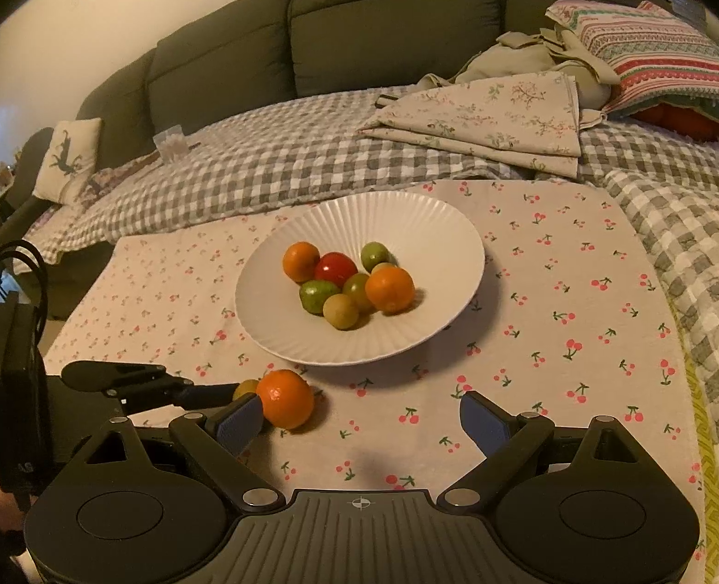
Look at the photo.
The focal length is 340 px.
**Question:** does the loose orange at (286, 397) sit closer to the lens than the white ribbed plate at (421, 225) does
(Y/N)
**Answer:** Y

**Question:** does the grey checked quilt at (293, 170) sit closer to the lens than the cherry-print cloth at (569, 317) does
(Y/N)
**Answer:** N

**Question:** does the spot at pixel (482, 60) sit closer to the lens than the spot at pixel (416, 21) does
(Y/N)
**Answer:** Y

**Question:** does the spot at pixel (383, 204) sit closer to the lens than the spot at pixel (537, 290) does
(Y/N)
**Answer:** N

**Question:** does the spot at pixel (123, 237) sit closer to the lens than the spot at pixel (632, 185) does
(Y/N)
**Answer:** N

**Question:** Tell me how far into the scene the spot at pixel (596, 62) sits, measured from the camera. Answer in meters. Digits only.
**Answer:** 0.338

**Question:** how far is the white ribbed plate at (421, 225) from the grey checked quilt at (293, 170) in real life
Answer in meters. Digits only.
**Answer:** 0.233

